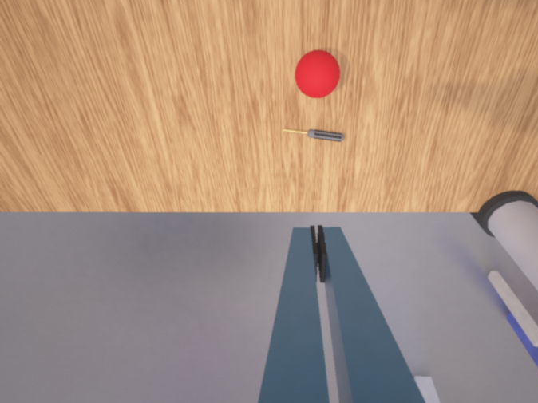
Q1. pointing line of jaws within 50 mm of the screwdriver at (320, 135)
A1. nope

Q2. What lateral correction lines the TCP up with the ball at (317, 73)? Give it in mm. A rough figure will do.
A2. right 23 mm

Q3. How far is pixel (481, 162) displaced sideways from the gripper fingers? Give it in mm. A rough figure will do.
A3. right 291 mm

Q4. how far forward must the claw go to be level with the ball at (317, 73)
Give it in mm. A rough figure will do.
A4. about 263 mm

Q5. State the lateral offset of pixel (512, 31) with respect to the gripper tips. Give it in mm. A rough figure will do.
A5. right 265 mm

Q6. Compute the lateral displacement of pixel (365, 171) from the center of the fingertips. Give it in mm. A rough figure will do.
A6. right 115 mm

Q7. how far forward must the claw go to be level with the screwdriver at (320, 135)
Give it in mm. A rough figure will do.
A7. about 304 mm

